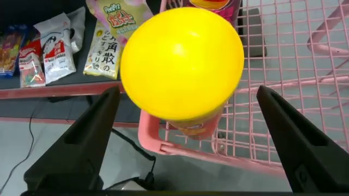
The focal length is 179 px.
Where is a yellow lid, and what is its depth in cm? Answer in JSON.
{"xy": [182, 60], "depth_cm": 8.3}
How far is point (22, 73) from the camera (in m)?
0.650
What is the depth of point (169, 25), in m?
0.092
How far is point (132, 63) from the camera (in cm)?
9.2
